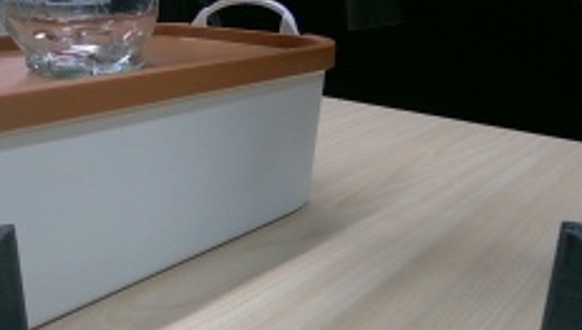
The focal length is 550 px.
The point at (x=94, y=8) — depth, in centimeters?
24.6cm
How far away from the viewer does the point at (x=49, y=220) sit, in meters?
0.202m
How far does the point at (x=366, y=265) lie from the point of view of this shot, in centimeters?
28.1cm
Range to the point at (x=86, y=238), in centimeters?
21.8cm
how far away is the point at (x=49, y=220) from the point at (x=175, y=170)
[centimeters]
6.3cm
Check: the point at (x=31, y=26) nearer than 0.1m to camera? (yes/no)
no
